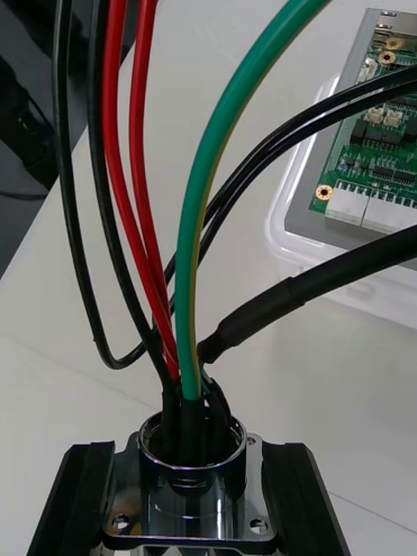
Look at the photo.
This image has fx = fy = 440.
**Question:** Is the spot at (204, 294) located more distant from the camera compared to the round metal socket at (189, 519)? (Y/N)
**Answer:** Y.

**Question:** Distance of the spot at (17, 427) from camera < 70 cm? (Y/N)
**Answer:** Y.

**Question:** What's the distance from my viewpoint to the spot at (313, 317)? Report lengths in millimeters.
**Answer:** It's roughly 363 mm from the lens.

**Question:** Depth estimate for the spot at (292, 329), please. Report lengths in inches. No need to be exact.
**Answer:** Approximately 14 in.

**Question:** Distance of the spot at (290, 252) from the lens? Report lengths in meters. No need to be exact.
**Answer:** Approximately 0.28 m.

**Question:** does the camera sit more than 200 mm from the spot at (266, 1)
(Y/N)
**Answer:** Y.

